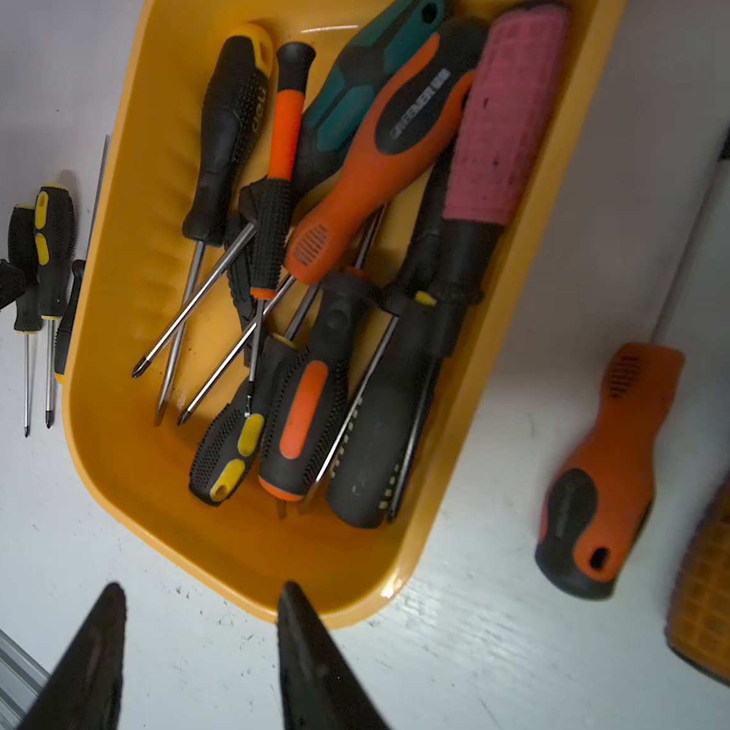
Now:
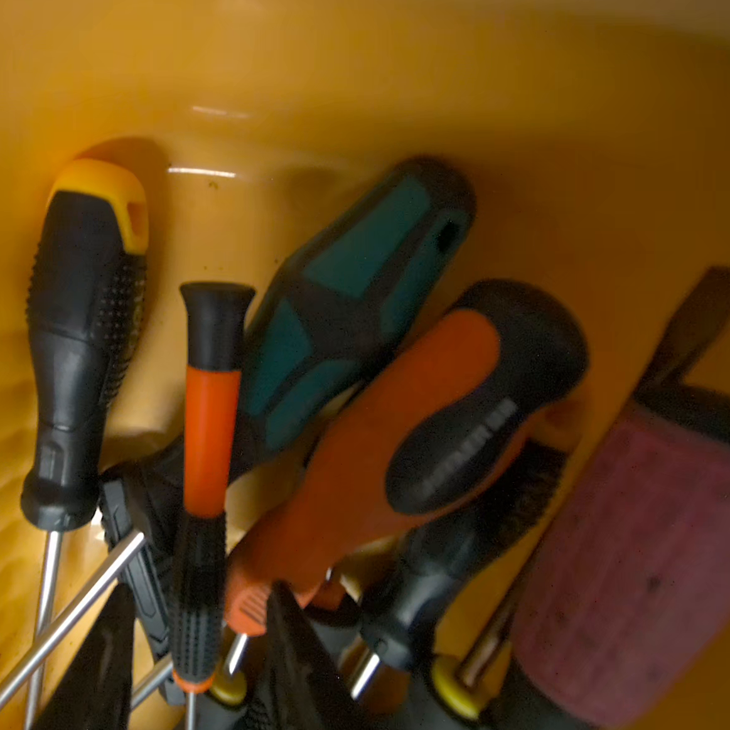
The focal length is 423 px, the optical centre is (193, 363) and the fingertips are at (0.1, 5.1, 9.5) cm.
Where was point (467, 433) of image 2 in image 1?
[420, 93]
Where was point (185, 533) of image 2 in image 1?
[266, 187]
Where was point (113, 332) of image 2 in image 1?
[245, 111]
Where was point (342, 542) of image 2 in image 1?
[354, 189]
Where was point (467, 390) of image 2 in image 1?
[420, 69]
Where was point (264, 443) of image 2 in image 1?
[317, 145]
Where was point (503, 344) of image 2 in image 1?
[442, 41]
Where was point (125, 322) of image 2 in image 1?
[252, 108]
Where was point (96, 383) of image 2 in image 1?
[233, 144]
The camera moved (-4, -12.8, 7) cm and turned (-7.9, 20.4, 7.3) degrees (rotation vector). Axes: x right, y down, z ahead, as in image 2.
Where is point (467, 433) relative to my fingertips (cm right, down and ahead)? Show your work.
In image 1: (420, 93)
Lens distortion: small, but non-square pixels can throw off triangulation
Estimated depth ≈ 8.1 cm
Right of the camera = (x - centre x) * depth / focal length = (467 - 193) * 8.1 / 423 = 5.2 cm
Down from the camera = (y - centre y) * depth / focal length = (433 - 363) * 8.1 / 423 = 1.3 cm
Offset = (right, down, depth) - fingertips = (5.2, 1.3, 8.1) - (0.1, 5.1, 9.5) = (5.1, -3.8, -1.4) cm
Is that point where the fingertips would close? no
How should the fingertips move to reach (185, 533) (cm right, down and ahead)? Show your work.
In image 1: (266, 187)
Lens distortion: small, but non-square pixels can throw off triangulation
Estimated depth ≈ 9.8 cm
Right of the camera ≈ -0.2 cm
Down from the camera ≈ 3.7 cm
Offset = (right, down, depth) - fingertips = (-0.2, 3.7, 9.8) - (0.1, 5.1, 9.5) = (-0.3, -1.4, 0.3) cm
Is that point where the fingertips would close? maybe
